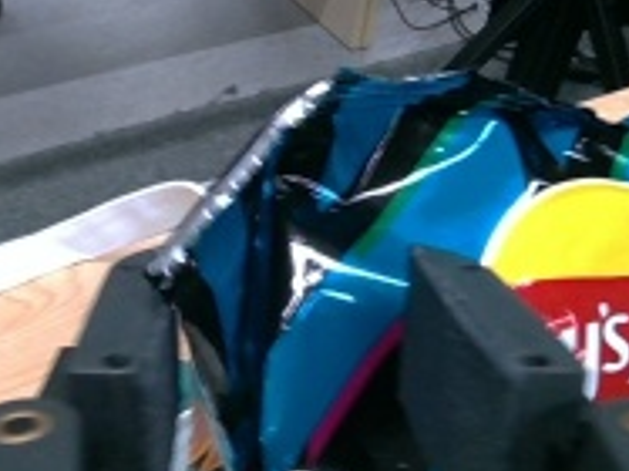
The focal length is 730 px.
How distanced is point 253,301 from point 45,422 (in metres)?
0.039

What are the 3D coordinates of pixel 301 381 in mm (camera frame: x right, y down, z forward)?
(-2, 20, 99)

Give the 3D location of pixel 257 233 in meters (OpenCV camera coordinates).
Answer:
(-0.008, 0.000, 0.102)

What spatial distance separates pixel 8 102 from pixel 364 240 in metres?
1.522

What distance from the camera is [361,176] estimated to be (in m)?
0.112

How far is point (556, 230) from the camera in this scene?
0.401 ft

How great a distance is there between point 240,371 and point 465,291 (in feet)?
0.102

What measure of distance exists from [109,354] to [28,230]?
1243 mm

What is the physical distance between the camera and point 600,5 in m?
1.405

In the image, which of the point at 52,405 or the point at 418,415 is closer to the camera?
the point at 52,405

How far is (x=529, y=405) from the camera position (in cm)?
7.6

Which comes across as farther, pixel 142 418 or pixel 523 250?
pixel 523 250

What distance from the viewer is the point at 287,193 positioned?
0.106 metres

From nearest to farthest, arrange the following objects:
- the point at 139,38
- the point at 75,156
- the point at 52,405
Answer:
1. the point at 52,405
2. the point at 75,156
3. the point at 139,38

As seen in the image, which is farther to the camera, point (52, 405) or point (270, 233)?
point (270, 233)

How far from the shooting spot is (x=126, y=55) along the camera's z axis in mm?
1623

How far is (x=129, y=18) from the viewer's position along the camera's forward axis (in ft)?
5.707

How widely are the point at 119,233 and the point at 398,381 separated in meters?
0.259

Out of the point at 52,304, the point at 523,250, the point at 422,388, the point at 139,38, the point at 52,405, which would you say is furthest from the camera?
the point at 139,38

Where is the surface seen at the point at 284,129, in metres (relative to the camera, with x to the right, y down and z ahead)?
(-0.005, -0.016, 0.110)

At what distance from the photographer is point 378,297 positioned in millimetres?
105

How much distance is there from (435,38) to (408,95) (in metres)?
1.751

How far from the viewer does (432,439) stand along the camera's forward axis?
92mm
